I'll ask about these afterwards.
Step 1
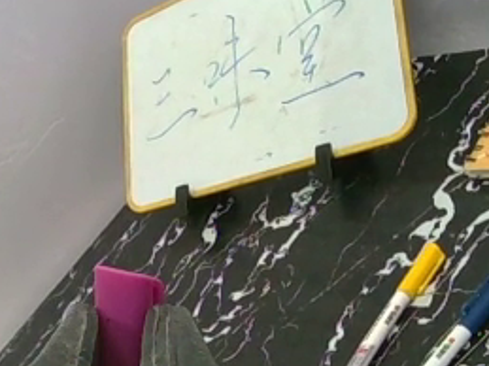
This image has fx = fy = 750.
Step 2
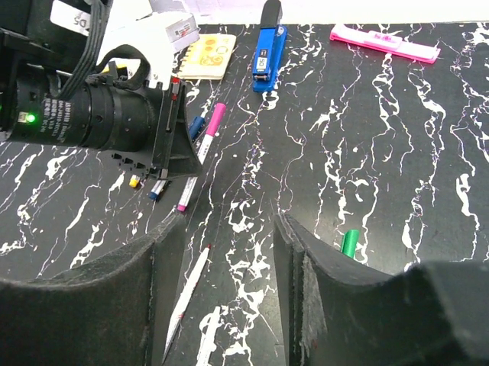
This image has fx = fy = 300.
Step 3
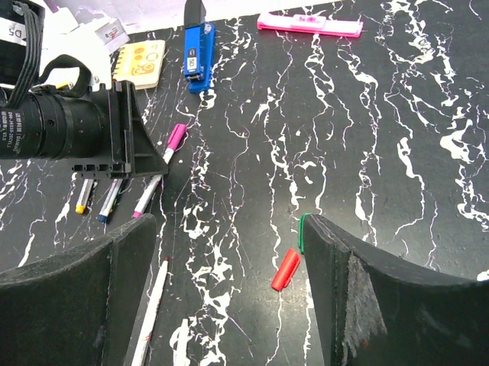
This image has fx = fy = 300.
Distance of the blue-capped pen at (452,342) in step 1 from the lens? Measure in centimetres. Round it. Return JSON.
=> {"result_cm": 42}
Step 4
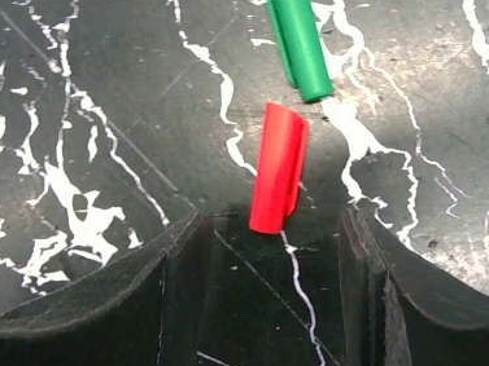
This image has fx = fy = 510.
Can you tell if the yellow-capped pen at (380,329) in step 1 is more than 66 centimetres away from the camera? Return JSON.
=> {"result": false}
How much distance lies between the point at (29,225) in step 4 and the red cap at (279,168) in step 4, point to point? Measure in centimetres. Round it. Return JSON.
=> {"result_cm": 9}
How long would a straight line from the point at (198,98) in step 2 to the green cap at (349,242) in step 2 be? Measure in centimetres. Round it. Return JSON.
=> {"result_cm": 31}
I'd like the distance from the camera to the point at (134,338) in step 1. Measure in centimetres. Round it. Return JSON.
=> {"result_cm": 14}
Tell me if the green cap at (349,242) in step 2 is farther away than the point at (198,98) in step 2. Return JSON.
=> {"result": false}
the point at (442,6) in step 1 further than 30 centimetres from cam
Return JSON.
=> {"result": true}
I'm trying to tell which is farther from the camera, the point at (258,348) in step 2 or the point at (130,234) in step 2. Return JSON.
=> {"result": "point at (130,234) in step 2"}
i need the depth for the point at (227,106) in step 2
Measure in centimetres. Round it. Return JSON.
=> {"result_cm": 45}
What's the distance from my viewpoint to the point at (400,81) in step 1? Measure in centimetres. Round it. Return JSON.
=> {"result_cm": 58}
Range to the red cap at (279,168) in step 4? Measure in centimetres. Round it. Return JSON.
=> {"result_cm": 16}
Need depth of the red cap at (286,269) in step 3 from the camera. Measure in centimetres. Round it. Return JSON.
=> {"result_cm": 29}
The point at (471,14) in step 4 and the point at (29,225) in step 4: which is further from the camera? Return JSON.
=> {"result": "point at (29,225) in step 4"}
